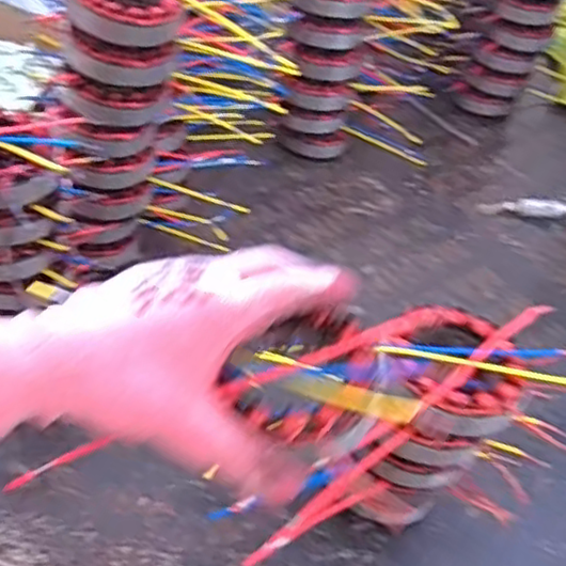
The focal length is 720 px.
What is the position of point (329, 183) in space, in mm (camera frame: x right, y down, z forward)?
(48, -112, 828)

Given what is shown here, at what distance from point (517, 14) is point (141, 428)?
783mm

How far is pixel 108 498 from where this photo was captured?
1.627 feet

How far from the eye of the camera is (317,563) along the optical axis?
496mm

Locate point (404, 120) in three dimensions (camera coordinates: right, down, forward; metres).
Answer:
(0.152, -0.212, 0.969)

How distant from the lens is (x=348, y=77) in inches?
32.07

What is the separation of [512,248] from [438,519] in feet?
1.139

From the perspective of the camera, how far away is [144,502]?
50.1cm

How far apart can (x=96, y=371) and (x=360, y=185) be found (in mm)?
603

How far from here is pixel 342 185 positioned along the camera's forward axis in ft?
2.726

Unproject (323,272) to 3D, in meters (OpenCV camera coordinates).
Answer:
(0.017, -0.004, 0.339)

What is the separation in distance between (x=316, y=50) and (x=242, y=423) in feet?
1.872

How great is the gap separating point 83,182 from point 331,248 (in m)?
0.291

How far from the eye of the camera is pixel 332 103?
31.98 inches

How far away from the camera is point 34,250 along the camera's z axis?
1.584ft

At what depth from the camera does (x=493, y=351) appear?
0.450 metres

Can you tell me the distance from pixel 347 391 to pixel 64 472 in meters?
0.276

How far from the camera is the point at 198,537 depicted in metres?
0.494
